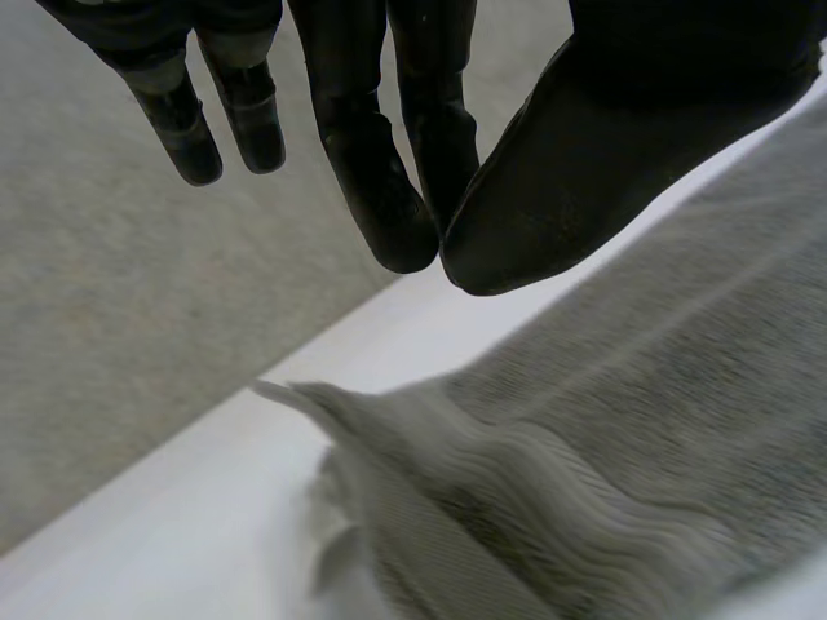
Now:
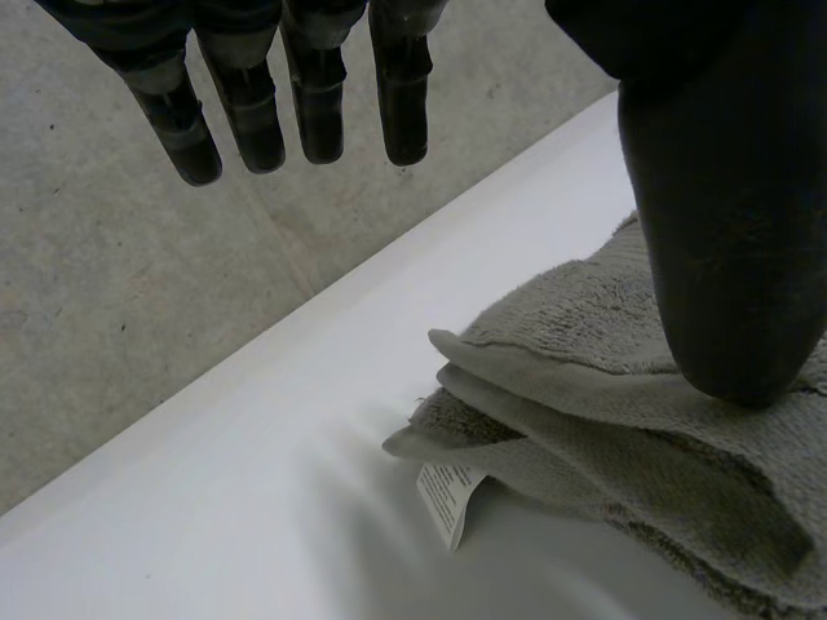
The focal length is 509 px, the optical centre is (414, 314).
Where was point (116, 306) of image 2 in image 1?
[189, 291]
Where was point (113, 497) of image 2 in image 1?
[213, 485]
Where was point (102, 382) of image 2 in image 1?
[171, 372]
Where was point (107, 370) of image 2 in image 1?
[177, 358]
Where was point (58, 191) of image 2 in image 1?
[137, 167]
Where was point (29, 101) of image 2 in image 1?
[113, 73]
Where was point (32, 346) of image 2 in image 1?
[103, 330]
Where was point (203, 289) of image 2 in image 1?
[276, 276]
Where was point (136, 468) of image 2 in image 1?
[230, 455]
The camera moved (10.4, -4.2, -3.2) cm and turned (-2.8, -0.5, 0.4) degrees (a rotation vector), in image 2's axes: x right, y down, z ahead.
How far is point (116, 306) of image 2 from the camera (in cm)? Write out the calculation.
In image 1: (189, 291)
Lens distortion: small
With the camera's turn undone = (189, 291) rotated by (2.8, 0.5, -0.4) degrees = (193, 268)
Parallax in x = 193 - 116 = 77 px
Pixels from centre = 193 - 414 = -221 px
Depth = (focal length * move right - pixels from centre * move ahead) / parallax = (509 * 10.4 - (-221) * (-3.2)) / 77 = (5293.6 - 707.2) / 77 = 4586.4 / 77 = 59.6 cm
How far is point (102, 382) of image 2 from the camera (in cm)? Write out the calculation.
In image 1: (171, 372)
Lens distortion: small
With the camera's turn undone = (171, 372) rotated by (2.8, 0.5, -0.4) degrees = (178, 348)
Parallax in x = 178 - 102 = 76 px
Pixels from centre = 178 - 414 = -236 px
Depth = (focal length * move right - pixels from centre * move ahead) / parallax = (509 * 10.4 - (-236) * (-3.2)) / 76 = (5293.6 - 755.2) / 76 = 4538.4 / 76 = 59.7 cm
